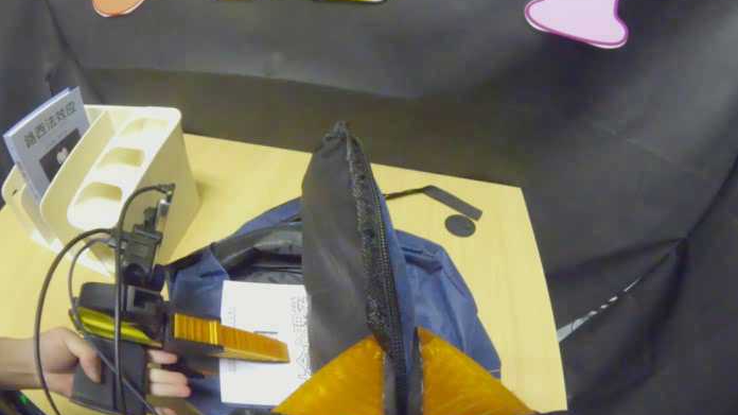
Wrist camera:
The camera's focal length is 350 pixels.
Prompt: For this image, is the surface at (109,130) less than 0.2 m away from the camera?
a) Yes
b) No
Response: b

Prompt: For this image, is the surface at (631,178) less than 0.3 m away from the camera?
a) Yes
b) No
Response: b

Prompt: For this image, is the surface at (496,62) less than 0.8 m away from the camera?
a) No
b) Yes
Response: b

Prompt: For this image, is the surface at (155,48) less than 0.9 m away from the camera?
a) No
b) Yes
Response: b

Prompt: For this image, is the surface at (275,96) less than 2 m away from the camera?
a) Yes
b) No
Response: a

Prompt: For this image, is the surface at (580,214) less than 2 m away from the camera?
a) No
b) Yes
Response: b

